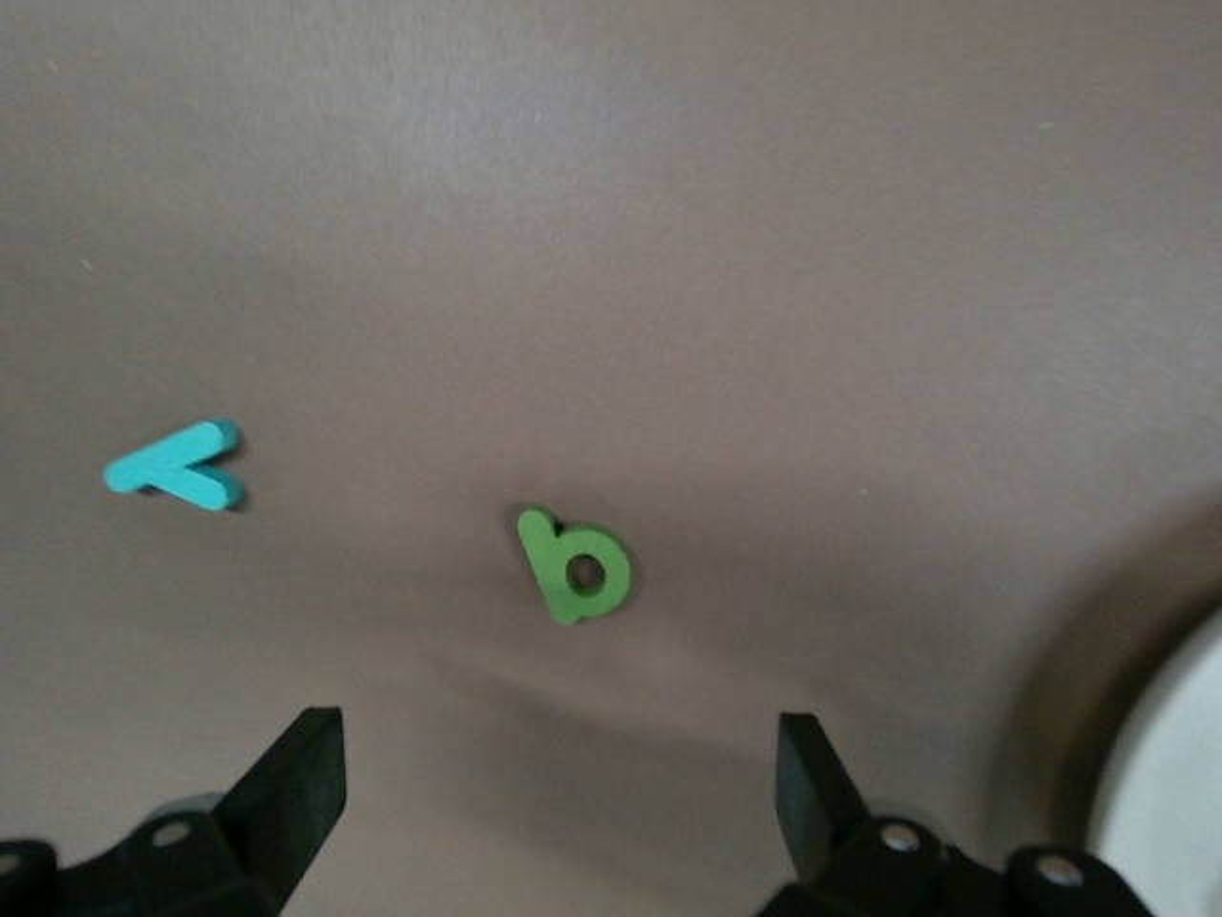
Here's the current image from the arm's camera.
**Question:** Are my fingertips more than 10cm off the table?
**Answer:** no

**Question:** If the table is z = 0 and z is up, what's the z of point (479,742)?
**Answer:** 0.0cm

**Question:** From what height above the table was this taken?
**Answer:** 19.3cm

